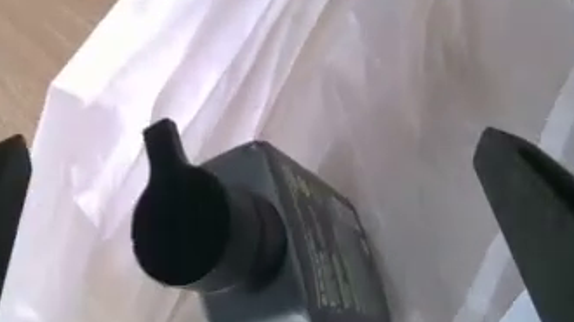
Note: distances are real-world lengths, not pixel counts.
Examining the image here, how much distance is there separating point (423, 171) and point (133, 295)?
0.135 metres

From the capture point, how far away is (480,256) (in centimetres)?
22.6

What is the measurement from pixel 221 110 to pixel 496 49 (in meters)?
0.112

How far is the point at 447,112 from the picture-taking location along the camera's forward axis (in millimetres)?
239

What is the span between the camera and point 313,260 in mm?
167

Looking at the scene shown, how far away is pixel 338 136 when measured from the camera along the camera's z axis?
0.242 m

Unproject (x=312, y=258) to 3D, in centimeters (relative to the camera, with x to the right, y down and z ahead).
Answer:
(0.7, 2.8, 16.6)

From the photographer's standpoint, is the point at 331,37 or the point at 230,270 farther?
the point at 331,37

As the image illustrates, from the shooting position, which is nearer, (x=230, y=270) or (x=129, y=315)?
(x=230, y=270)

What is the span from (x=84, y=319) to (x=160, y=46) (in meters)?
0.121

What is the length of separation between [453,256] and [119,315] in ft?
0.466

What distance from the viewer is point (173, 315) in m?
0.251

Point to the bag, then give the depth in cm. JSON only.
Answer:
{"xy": [171, 61], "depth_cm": 22.0}

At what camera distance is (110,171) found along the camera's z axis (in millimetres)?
232

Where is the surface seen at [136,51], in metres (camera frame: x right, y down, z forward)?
(-0.059, -0.043, 0.216)

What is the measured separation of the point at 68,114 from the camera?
22.7cm

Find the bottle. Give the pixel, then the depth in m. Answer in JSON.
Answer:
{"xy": [286, 270], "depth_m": 0.156}

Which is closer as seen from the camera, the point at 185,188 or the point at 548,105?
the point at 185,188

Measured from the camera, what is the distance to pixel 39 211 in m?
0.223
